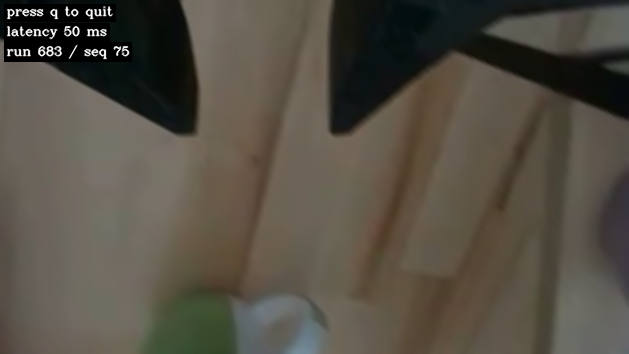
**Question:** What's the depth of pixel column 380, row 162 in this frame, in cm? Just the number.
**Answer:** 31.2

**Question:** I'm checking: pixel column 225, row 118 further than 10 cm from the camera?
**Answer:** yes

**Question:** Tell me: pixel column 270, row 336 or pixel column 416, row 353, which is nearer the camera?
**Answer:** pixel column 270, row 336

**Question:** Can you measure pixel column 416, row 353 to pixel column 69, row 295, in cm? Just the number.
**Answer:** 22.2

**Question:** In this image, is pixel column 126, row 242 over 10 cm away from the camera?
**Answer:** yes

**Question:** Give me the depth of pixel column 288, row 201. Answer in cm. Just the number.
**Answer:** 31.1

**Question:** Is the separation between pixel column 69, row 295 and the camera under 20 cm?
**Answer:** no

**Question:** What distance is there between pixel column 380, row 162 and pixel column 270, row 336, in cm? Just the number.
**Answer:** 11.3

